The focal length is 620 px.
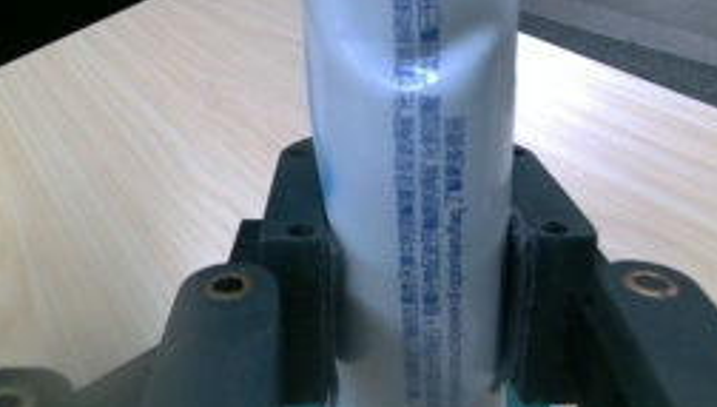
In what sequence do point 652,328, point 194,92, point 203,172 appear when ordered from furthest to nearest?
point 194,92 → point 203,172 → point 652,328

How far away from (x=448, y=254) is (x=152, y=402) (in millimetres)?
38

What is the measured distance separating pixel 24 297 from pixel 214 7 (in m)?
0.301

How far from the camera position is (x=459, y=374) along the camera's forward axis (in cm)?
8.5

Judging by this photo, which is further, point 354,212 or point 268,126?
point 268,126

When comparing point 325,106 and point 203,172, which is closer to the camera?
point 325,106

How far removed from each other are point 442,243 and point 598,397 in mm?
24

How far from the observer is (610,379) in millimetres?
70

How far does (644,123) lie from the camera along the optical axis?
0.339 m

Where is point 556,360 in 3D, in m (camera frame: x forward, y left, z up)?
(0.083, -0.026, -0.020)

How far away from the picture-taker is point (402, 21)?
0.066 meters

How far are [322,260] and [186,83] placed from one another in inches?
15.48

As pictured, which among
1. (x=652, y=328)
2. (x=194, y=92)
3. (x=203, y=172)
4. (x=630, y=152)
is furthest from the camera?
(x=194, y=92)

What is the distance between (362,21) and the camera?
0.067 meters

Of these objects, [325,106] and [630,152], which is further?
[630,152]

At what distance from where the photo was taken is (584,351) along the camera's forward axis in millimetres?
77

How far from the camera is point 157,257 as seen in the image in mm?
324

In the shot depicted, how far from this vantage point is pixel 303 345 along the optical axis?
3.21 inches

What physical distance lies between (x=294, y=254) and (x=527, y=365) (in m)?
0.034

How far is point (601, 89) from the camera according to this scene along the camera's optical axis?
365 mm

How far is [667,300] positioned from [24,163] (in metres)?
0.420

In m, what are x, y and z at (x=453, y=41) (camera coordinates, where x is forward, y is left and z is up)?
(0.067, -0.010, 0.018)

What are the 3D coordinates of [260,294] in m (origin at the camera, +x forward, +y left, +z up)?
(0.072, 0.011, -0.010)
